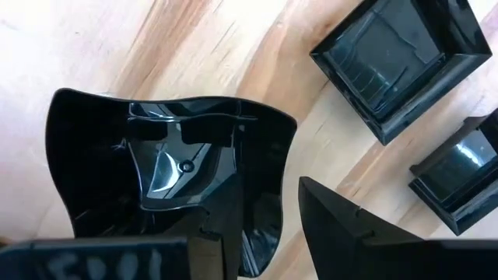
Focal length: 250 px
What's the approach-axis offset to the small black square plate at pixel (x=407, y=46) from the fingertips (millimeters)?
About 26 mm.
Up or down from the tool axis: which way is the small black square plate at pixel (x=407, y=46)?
Up.
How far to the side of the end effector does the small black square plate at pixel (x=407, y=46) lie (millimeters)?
61 mm right.
